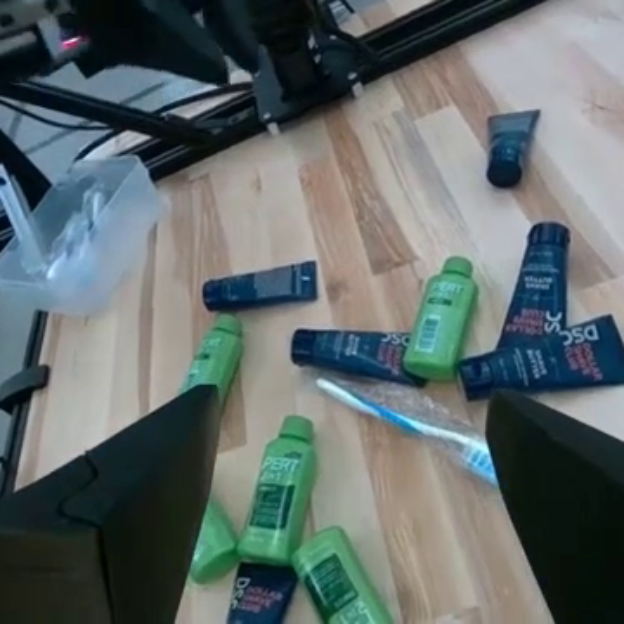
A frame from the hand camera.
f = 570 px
Which of the green bottle at (432, 356) or the dark navy tube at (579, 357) does not have the other one to its left, from the camera's view?
the green bottle
With a horizontal ruler's zero at the left edge of the photo, which has the smaller reading, the green bottle at (432, 356) or the dark navy tube?
the green bottle
